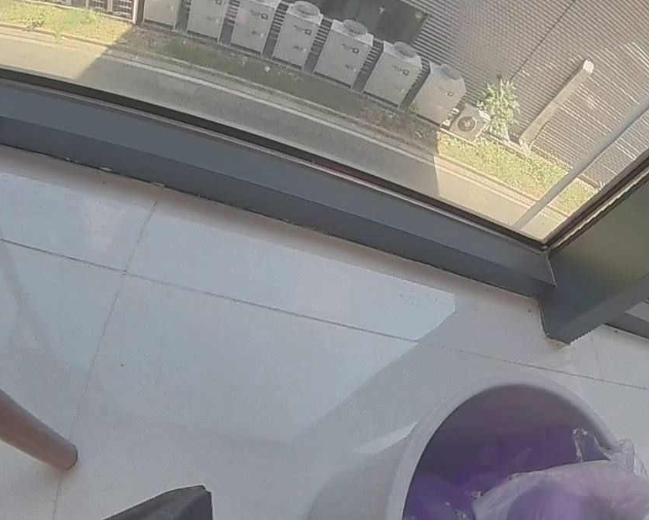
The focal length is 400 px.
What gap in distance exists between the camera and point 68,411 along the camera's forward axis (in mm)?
334

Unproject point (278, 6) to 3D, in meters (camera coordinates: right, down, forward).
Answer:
(-0.061, -0.304, 0.445)

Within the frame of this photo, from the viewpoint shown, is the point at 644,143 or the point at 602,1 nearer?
the point at 602,1

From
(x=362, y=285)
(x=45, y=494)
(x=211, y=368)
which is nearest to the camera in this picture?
(x=45, y=494)

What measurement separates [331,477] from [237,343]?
0.174 meters

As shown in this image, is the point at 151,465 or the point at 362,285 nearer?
the point at 151,465

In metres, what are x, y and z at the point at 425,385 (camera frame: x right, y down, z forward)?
(0.126, 0.157, 0.477)

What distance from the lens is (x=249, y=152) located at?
1.739 feet

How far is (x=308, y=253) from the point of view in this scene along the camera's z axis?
0.530 m

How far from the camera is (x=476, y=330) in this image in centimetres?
55.6

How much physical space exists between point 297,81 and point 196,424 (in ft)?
1.415

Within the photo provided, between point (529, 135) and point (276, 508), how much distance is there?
56.0 centimetres

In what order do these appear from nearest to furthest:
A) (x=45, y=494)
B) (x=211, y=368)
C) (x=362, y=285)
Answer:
(x=45, y=494) < (x=211, y=368) < (x=362, y=285)

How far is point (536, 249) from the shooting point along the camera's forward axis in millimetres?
640

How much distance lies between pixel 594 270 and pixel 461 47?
15.21 inches

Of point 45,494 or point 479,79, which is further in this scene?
point 479,79

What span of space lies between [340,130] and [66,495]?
521 mm

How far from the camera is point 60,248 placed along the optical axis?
16.51 inches

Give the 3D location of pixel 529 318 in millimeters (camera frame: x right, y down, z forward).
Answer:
(342, 94, 611)

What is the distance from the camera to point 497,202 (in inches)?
23.67

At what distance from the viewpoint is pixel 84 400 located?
13.57 inches

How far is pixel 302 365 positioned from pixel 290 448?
0.094 meters

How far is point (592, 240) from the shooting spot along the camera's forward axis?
1.815 ft
